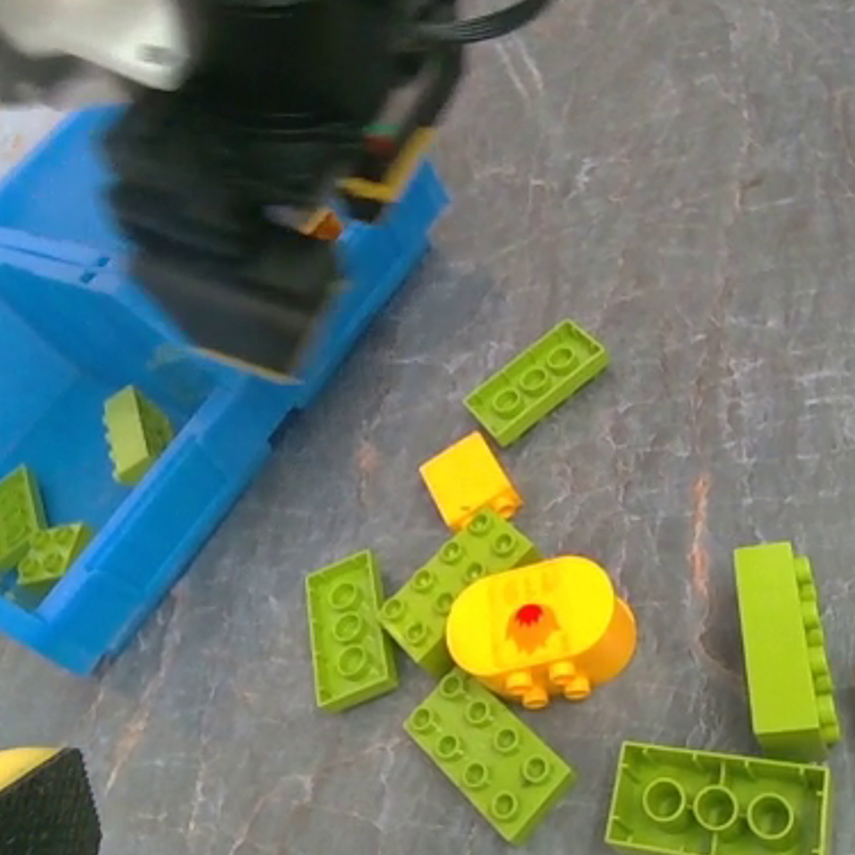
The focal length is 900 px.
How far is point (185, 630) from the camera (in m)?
0.42
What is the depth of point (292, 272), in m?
0.25
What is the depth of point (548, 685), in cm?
32.0
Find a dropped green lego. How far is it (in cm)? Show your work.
Location: (564, 361)
Edges: (481, 426), (592, 338)
Size in the image = sqrt((592 - 481)**2 + (426 - 338)**2) = 142 px
Physical size ~ 6.5 cm
Distance = focal length * physical size / size in the image = 900 * 6.5 / 142 = 41.2 cm
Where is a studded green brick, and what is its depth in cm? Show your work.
Location: (489, 548)
Edges: (403, 649), (519, 533)
Size in the image = sqrt((519 - 403)**2 + (649 - 533)**2) = 164 px
Physical size ~ 6.3 cm
Distance = focal length * physical size / size in the image = 900 * 6.3 / 164 = 34.6 cm
